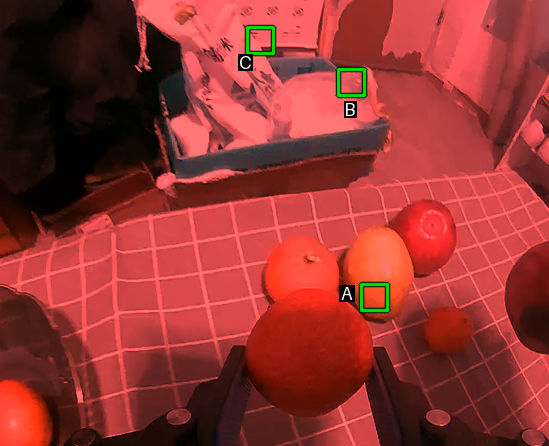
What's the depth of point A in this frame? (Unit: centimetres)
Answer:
25.8
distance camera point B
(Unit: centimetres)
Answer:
47.5
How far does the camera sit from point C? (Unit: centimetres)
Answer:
63.0
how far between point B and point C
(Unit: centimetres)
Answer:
27.5
